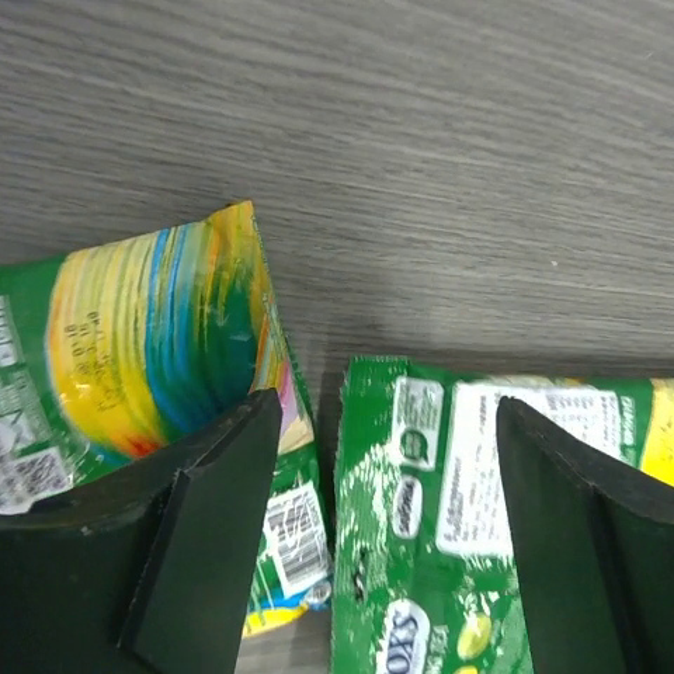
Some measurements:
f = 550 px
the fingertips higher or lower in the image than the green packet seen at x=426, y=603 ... higher
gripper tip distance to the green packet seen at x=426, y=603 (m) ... 0.077
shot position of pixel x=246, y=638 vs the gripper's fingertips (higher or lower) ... lower
